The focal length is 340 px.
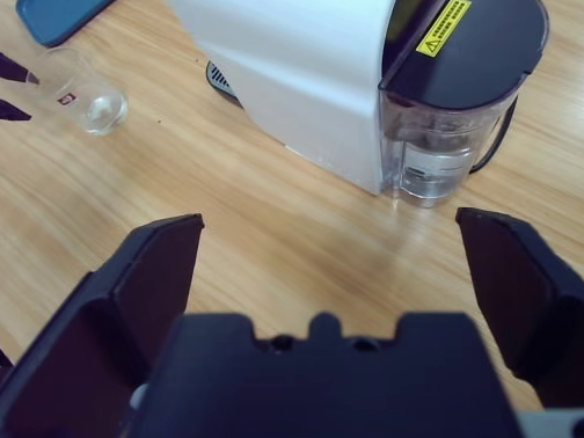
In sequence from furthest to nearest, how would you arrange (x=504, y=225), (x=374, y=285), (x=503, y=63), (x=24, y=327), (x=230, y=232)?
(x=24, y=327) → (x=230, y=232) → (x=374, y=285) → (x=503, y=63) → (x=504, y=225)

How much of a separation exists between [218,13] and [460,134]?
18.3 centimetres

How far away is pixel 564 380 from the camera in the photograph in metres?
0.068

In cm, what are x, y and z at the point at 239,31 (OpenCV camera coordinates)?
(-3.7, -13.2, 25.2)

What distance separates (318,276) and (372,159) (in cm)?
13.3

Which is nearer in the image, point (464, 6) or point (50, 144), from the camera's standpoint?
point (464, 6)

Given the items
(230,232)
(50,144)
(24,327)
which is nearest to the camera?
(230,232)

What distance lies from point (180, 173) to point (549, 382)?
1.384ft

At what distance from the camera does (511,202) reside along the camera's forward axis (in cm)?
32.2

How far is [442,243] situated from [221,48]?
0.263 m

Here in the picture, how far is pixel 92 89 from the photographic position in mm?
456

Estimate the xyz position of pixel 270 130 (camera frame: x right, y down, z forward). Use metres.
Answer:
(-0.024, -0.100, 0.398)

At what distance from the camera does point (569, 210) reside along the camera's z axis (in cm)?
30.5

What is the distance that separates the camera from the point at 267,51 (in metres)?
0.252

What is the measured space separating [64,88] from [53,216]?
157 mm

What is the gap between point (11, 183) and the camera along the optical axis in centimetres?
50.2

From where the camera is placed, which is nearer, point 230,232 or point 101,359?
point 101,359

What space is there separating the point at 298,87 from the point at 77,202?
35.0cm

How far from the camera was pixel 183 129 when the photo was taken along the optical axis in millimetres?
456

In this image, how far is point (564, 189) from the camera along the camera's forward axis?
31.2 cm

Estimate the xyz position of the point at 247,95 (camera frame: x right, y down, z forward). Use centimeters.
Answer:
(-4.3, -12.0, 34.7)

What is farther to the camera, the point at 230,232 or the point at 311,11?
the point at 230,232

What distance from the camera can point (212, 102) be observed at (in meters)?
0.457
